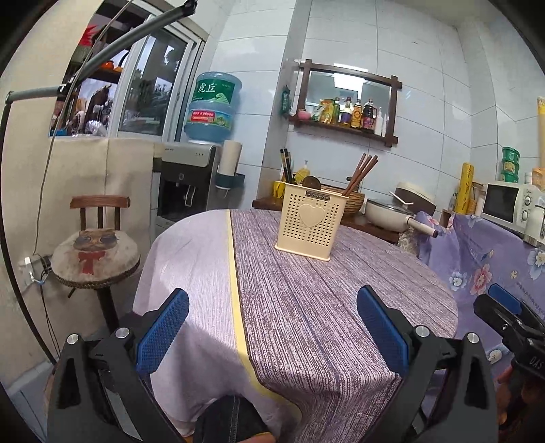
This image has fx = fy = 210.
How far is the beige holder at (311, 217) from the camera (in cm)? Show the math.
Actual size ≈ 12.8 cm
Edge pixels: (281, 215), (337, 228)
Apparent size = √((337 − 281)² + (228 − 215)²) = 57 px
Distance from the camera = focal length × actual size ÷ apparent size = 210 × 12.8 ÷ 57 = 47.2 cm
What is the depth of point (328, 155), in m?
1.354
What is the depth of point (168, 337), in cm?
8.0
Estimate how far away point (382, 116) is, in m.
1.151
